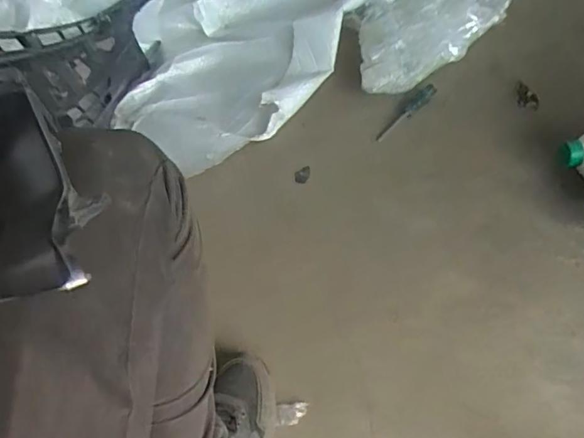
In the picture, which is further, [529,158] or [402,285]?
[529,158]

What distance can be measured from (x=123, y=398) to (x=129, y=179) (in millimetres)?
155

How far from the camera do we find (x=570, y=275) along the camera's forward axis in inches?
30.81

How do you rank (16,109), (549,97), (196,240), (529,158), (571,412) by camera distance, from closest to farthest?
(16,109), (196,240), (571,412), (529,158), (549,97)

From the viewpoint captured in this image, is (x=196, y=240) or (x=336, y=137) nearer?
(x=196, y=240)

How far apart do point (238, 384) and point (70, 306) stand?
37.9 centimetres

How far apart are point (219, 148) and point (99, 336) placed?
70.0cm

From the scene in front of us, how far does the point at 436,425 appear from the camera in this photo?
65.2cm

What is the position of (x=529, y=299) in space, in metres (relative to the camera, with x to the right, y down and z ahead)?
(0.373, 0.127, 0.757)

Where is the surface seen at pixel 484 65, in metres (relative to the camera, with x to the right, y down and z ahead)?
(0.449, -0.358, 1.125)

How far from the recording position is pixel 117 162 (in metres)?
0.37

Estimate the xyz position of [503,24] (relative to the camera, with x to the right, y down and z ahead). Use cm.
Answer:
(52.5, -48.1, 119.4)

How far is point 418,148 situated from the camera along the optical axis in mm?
968

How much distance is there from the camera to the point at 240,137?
0.98 m

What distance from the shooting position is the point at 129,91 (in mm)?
1097

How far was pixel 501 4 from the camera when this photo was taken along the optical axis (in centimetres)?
121.9

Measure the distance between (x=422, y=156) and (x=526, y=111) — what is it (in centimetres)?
26.7

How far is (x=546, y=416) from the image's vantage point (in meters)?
0.65

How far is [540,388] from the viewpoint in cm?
67.6

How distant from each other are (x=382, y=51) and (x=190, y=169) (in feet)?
1.62

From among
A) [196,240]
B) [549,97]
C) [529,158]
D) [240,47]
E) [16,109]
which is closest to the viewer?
[16,109]

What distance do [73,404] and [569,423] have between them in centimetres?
63.5

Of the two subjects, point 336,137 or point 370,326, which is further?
point 336,137
